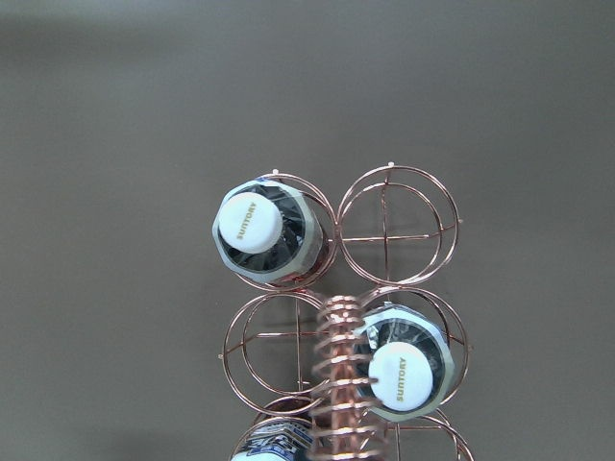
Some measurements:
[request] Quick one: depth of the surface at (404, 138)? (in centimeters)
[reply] 43.2 centimeters
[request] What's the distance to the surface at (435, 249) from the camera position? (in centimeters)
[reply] 43.0 centimeters
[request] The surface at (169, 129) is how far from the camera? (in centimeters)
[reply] 43.3 centimeters
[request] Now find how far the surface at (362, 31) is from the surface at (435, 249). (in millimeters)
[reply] 223 millimeters
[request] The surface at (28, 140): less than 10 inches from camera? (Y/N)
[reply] N
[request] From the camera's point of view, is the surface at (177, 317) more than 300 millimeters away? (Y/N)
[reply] Y
